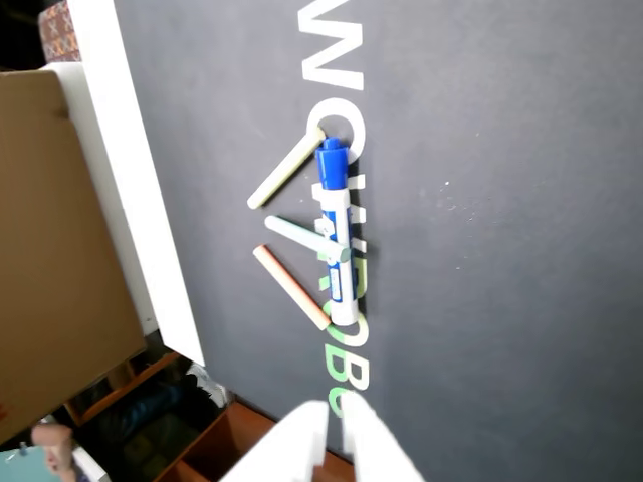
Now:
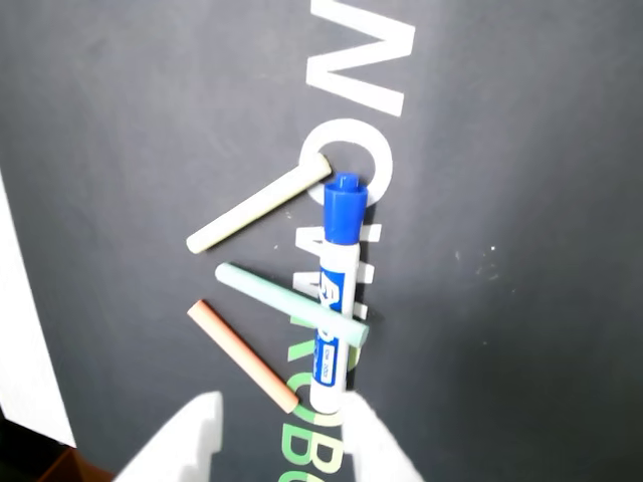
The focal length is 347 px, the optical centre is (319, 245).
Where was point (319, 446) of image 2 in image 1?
[352, 364]
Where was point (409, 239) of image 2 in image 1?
[385, 183]
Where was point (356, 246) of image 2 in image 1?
[343, 190]
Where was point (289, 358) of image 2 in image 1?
[321, 288]
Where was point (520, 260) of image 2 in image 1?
[470, 190]
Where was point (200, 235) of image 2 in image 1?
[255, 196]
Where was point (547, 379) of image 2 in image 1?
[517, 299]
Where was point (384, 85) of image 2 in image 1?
[349, 70]
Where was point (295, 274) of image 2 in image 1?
[316, 220]
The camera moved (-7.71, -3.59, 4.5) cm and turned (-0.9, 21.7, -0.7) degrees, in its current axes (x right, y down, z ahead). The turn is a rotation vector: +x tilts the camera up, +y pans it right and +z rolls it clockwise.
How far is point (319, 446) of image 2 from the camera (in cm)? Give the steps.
Same point in image 1: (352, 364)
Lens distortion: small
With the camera's turn undone = (352, 364) rotated by (0.9, -21.7, 0.7) degrees = (216, 362)
Disparity in x = 216 − 319 = -103 px
Pixels from centre = 216 − 319 = -103 px
Depth = (focal length × move right − pixels from centre × move ahead) / disparity = (347 × (-7.71) − (-103) × 4.5) / (-103) = (-2675.37 − (-463.5)) / (-103) = -2211.87 / (-103) = 21.5 cm
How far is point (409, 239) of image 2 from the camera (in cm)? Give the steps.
Same point in image 1: (385, 183)
Lens distortion: small
With the camera's turn undone = (385, 183) rotated by (0.9, -21.7, 0.7) degrees = (253, 177)
Disparity in x = 253 − 409 = -156 px
Pixels from centre = 253 − 319 = -66 px
Depth = (focal length × move right − pixels from centre × move ahead) / disparity = (347 × (-7.71) − (-66) × 4.5) / (-156) = (-2675.37 − (-297)) / (-156) = -2378.37 / (-156) = 15.2 cm
